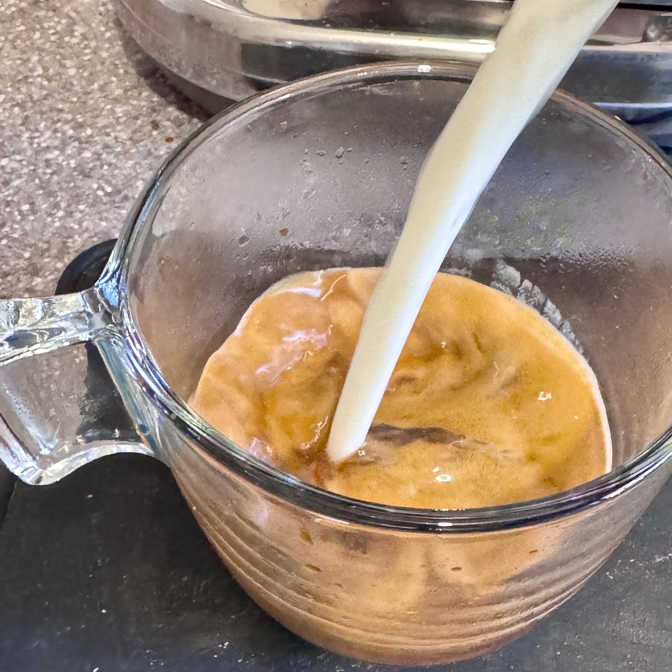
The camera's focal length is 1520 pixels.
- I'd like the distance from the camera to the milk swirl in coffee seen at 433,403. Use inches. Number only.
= 11.2
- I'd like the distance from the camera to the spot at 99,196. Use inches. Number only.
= 12.7
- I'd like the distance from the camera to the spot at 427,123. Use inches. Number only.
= 11.4
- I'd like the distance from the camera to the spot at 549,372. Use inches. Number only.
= 11.4
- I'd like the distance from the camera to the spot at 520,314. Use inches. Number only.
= 11.9
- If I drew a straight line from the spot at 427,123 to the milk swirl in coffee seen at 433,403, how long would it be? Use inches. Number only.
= 2.1
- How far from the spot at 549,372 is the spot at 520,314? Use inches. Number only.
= 0.7
